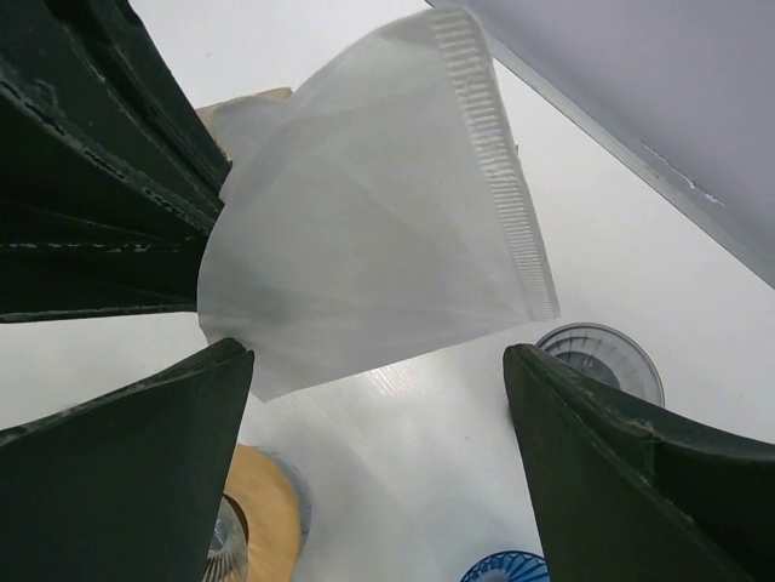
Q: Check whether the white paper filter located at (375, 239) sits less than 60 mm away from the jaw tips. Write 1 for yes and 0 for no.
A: 1
